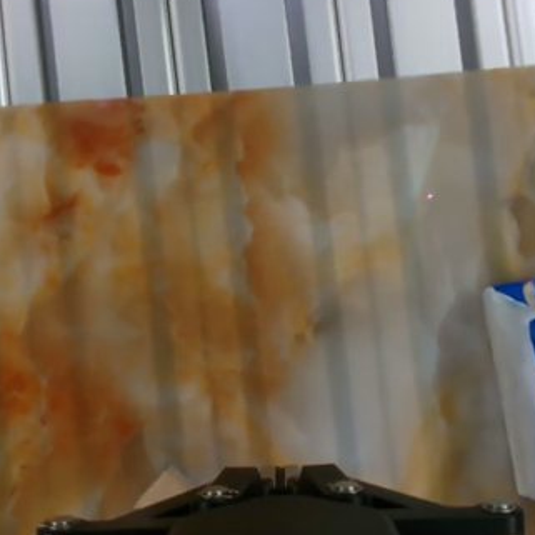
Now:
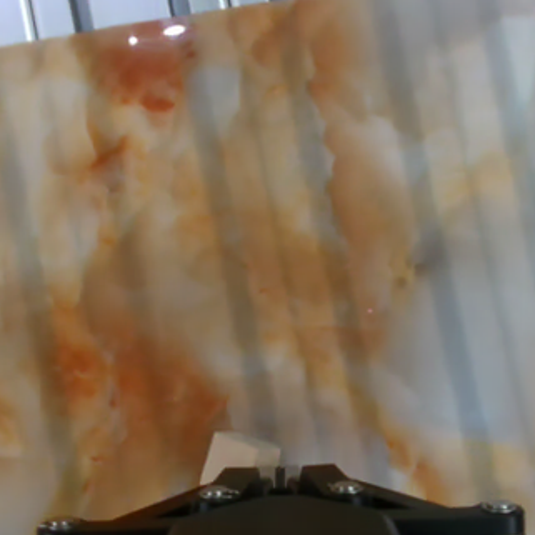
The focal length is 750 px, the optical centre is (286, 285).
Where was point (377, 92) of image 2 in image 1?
[294, 176]
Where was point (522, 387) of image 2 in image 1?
[393, 436]
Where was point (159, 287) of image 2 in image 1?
[93, 325]
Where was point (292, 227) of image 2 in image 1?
[212, 283]
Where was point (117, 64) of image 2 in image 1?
[76, 132]
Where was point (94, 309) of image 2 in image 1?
[36, 338]
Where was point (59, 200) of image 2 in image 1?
[15, 243]
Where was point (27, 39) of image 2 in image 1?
[1, 104]
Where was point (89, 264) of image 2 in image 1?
[35, 299]
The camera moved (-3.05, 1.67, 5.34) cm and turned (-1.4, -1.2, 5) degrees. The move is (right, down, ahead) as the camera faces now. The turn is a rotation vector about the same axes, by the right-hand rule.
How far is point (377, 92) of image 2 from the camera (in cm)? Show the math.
Match in image 1: (294, 176)
Lens distortion: small
Without the rotation = (294, 176) rotated by (1.4, 1.2, -5) degrees = (299, 156)
Disparity in x = 299 - 377 = -78 px
Pixels from centre = 299 - 286 = 13 px
Depth = (focal length * move right - pixels from centre * move ahead) / disparity = (750 * (-3.05) - 13 * 5.34) / (-78) = (-2287.5 - 69.42) / (-78) = -2356.92 / (-78) = 30.2 cm
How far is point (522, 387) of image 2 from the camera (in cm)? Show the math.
Match in image 1: (393, 436)
Lens distortion: small
Without the rotation = (393, 436) rotated by (1.4, 1.2, -5) degrees = (421, 407)
Disparity in x = 421 - 522 = -101 px
Pixels from centre = 421 - 286 = 135 px
Depth = (focal length * move right - pixels from centre * move ahead) / disparity = (750 * (-3.05) - 135 * 5.34) / (-101) = (-2287.5 - 720.9) / (-101) = -3008.4 / (-101) = 29.8 cm
